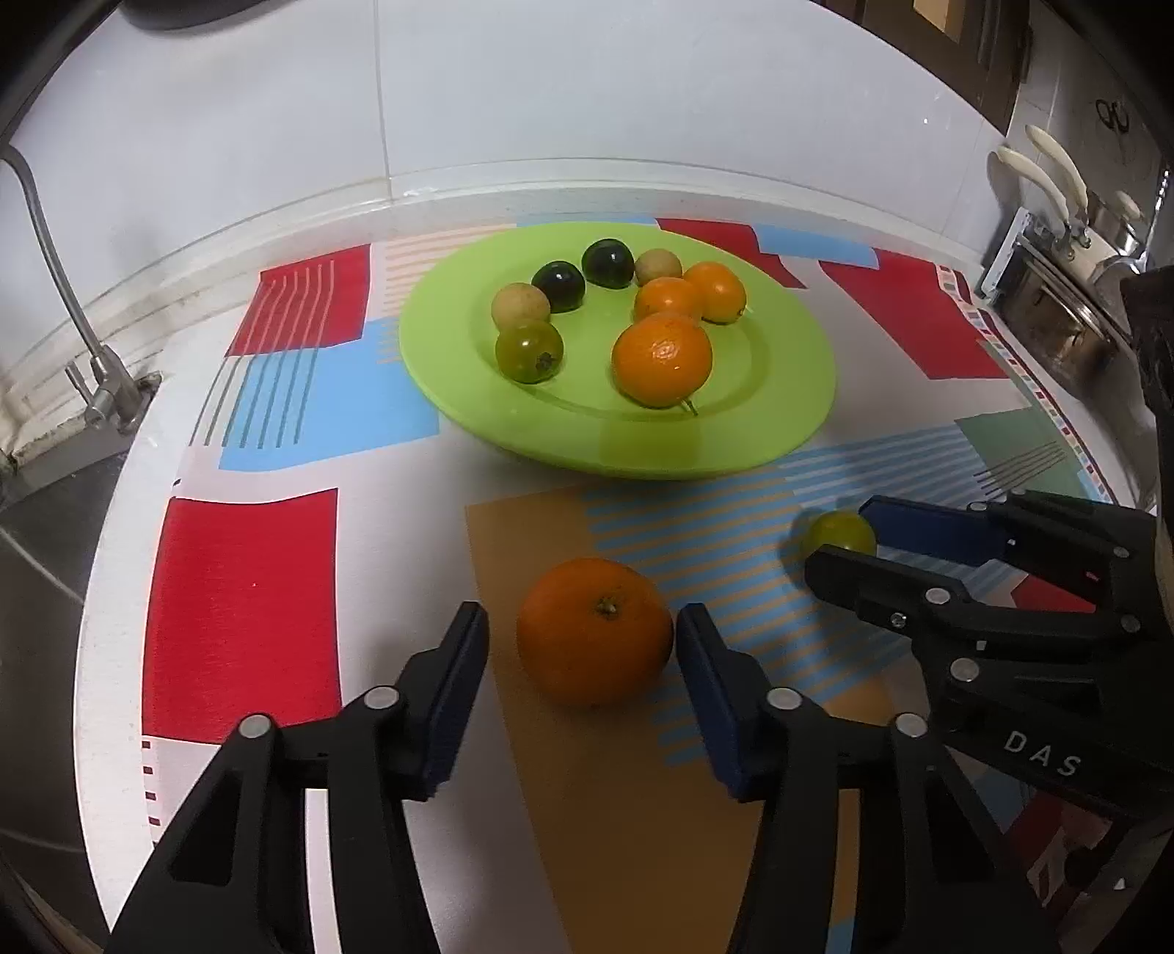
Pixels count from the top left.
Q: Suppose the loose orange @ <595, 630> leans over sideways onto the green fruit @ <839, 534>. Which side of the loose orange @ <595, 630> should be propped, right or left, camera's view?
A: right
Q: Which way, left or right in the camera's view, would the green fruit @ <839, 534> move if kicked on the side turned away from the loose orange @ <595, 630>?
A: left
